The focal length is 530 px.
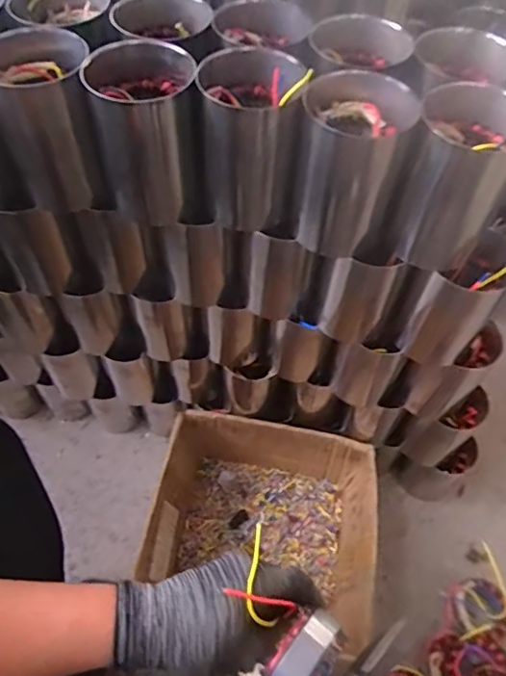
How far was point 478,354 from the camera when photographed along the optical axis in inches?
25.19

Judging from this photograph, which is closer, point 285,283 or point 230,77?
point 230,77

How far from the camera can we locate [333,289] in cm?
57.7

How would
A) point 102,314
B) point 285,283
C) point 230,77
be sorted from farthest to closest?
point 102,314, point 285,283, point 230,77

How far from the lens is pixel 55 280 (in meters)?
0.649

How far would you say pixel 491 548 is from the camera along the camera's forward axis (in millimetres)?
856

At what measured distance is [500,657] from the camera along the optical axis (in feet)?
2.255

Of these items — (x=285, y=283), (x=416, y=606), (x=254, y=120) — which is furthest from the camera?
(x=416, y=606)

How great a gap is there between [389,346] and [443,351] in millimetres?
60

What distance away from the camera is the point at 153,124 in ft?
1.460

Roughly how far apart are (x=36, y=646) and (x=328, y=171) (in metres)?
0.432

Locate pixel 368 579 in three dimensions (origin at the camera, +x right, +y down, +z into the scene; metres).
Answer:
(0.151, 0.314, 0.697)

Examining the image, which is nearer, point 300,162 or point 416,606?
point 300,162

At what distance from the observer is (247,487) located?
34.58 inches

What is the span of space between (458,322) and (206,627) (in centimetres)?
37.6

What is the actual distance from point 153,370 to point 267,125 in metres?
0.458

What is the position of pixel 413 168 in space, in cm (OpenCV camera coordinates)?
(13.4, -14.2, 44.7)

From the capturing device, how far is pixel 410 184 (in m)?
0.461

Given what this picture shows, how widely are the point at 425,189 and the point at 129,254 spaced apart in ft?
1.073

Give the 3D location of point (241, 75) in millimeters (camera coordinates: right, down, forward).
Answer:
(-10, -237, 483)

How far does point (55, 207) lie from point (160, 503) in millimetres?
425

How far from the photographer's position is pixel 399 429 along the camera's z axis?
80.2 cm
